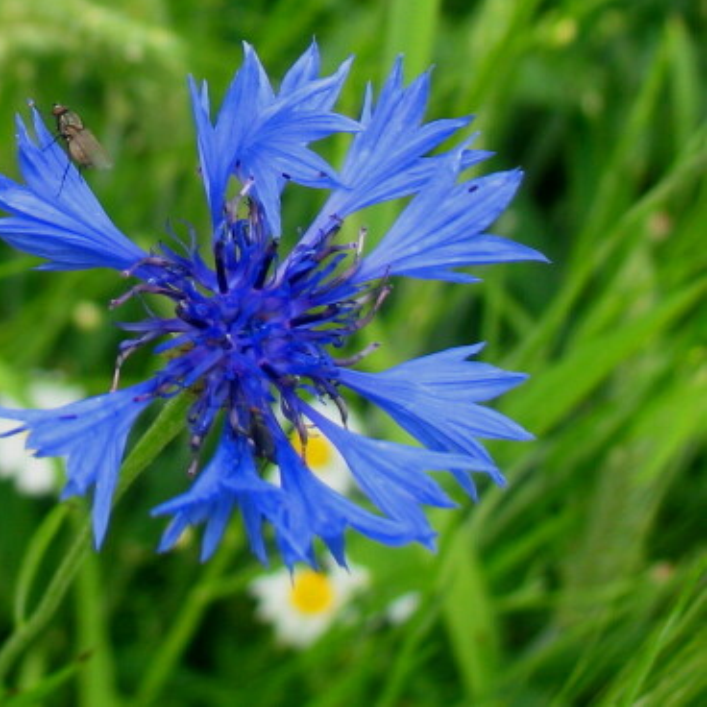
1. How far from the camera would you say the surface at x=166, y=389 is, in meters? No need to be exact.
It's roughly 0.17 meters from the lens.
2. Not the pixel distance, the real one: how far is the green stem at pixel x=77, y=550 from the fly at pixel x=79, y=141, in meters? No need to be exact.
Roughly 0.04 meters in a straight line.
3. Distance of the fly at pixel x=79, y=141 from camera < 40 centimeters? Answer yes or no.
yes
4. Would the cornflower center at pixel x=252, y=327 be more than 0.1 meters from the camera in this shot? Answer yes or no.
yes
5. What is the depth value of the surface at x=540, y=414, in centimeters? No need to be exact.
Estimated at 23 centimeters.
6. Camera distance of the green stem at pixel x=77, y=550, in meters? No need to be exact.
The depth is 0.16 meters.
